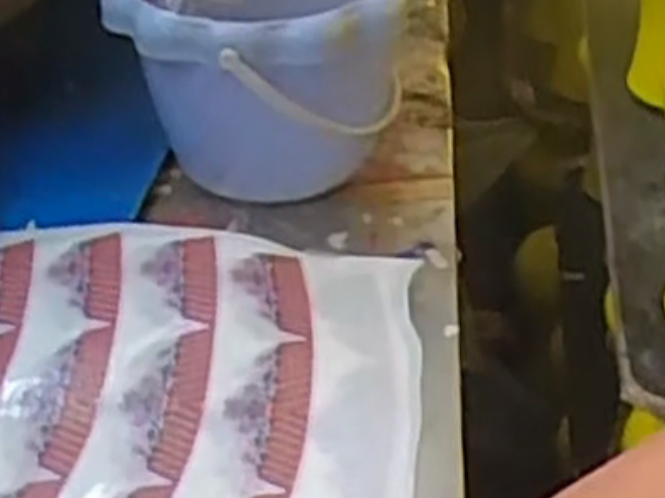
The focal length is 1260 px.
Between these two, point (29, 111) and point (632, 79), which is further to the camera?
point (632, 79)

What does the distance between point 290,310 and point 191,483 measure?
0.11 metres

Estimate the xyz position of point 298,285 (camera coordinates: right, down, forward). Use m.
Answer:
(-0.016, 0.017, 0.598)

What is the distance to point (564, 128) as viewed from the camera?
1.50m

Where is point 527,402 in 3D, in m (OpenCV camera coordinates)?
(0.179, 0.141, 1.170)

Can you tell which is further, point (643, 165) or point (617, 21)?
point (617, 21)

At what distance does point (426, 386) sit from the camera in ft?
1.81

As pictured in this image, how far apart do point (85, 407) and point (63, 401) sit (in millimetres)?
11

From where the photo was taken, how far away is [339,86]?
607mm

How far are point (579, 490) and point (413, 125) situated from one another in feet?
1.42

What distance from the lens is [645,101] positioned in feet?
3.06

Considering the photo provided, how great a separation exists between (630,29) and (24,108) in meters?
0.58

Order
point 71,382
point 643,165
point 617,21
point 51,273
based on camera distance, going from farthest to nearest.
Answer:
point 617,21, point 643,165, point 51,273, point 71,382

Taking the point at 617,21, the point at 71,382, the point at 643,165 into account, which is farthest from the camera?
the point at 617,21

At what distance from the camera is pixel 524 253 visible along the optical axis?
134.0 centimetres

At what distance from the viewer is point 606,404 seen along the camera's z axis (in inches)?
46.54

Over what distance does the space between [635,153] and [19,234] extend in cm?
43.4

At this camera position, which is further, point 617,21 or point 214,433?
point 617,21

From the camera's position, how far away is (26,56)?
2.333 ft

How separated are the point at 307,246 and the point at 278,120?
67 mm

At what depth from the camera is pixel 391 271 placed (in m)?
0.61

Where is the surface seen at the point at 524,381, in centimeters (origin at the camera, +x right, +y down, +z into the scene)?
(18.0, 12.4, 119.3)

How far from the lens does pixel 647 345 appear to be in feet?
2.26
